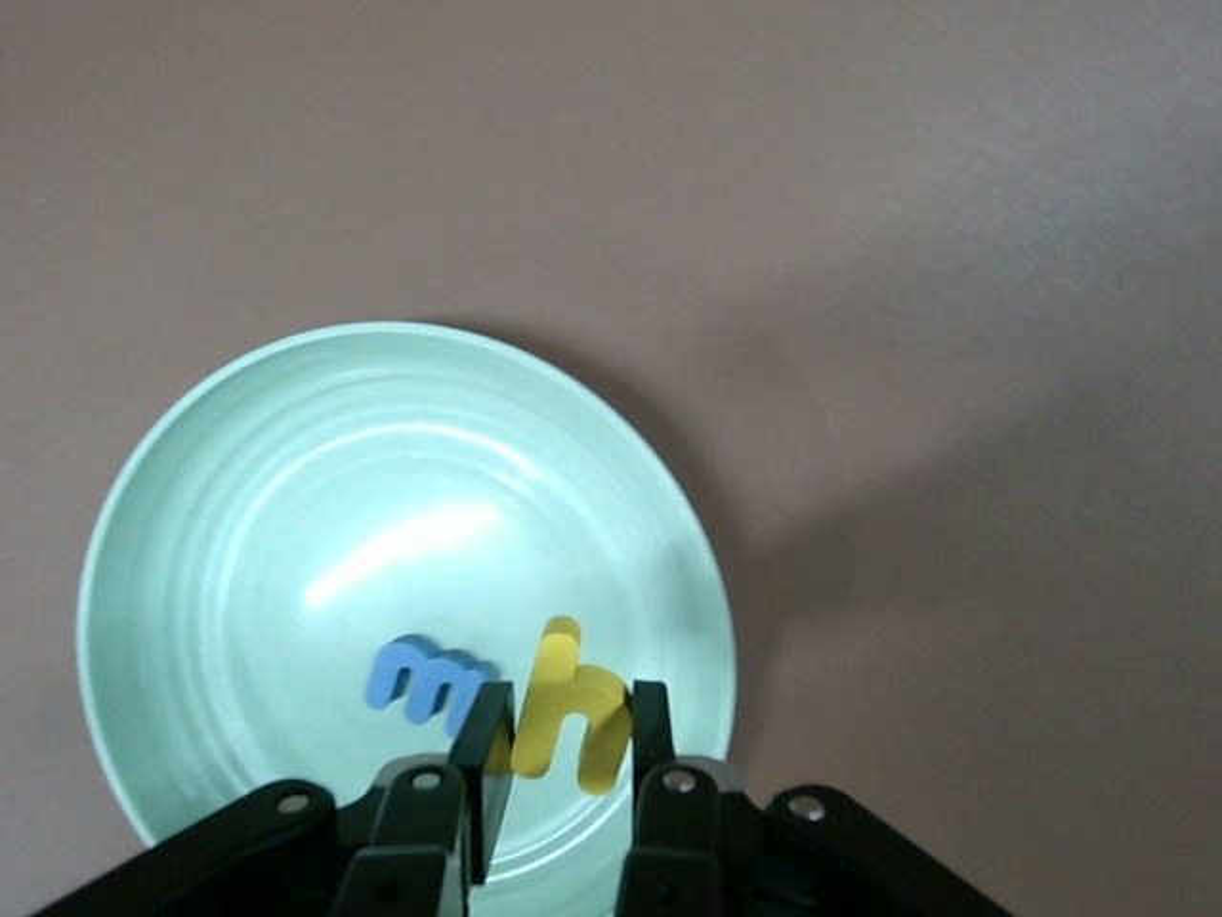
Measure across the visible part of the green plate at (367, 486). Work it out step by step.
Real span ≈ 18.9 cm
Edge pixels: (79, 609), (695, 515)
Span in the image = √((695 - 79)² + (609 - 515)²) = 623 px
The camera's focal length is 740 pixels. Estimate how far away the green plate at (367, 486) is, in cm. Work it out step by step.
Distance from the camera = focal length × real span / span in the image = 740 × 18.9 / 623 = 22.4 cm
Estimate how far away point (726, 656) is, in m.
0.20
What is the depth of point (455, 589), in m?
0.23
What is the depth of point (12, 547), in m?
0.26
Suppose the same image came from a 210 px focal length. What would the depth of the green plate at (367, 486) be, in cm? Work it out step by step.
Distance from the camera = focal length × real span / span in the image = 210 × 18.9 / 623 = 6.4 cm
